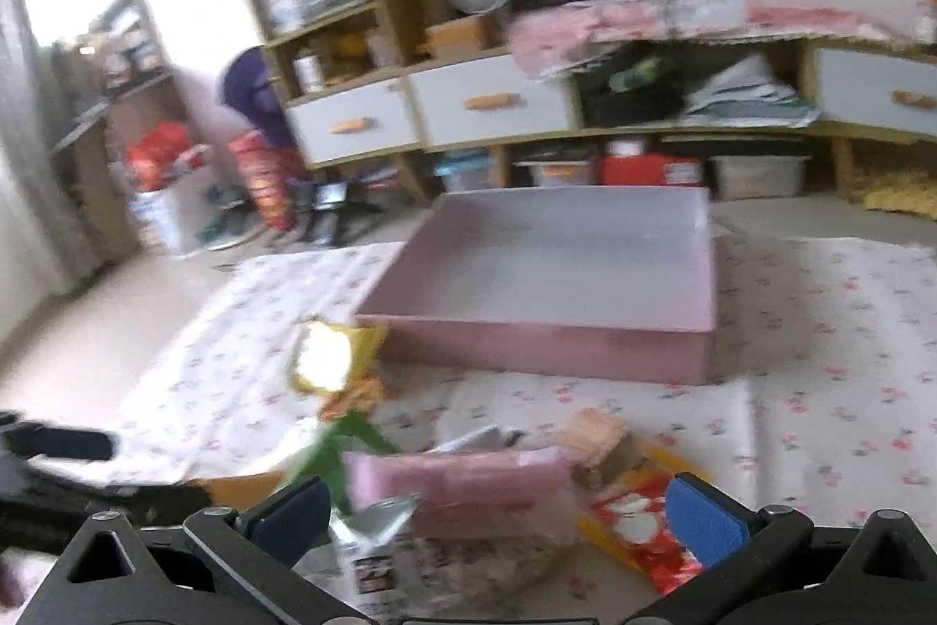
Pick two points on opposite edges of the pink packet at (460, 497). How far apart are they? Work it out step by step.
Real span ≈ 3.9 cm
Endpoints: (459, 455), (461, 538)
Apparent span = sqrt((461 - 459)^2 + (538 - 455)^2) = 83 px
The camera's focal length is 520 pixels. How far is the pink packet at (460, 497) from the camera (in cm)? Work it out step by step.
Distance from the camera = focal length * real span / apparent span = 520 * 3.9 / 83 = 24.4 cm
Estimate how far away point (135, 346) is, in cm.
153.1
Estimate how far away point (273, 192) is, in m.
1.479
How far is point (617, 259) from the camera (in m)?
0.457
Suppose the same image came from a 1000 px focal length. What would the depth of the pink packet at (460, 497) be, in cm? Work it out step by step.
Distance from the camera = focal length * real span / apparent span = 1000 * 3.9 / 83 = 47.0 cm
